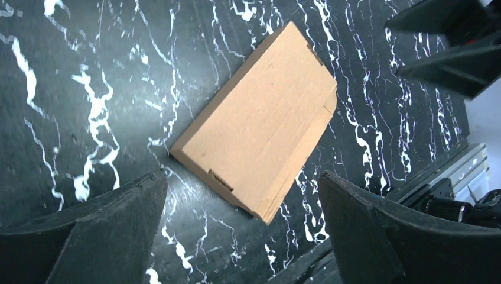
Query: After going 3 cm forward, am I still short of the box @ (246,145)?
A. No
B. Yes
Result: B.
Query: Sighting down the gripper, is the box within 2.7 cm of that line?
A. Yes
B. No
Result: B.
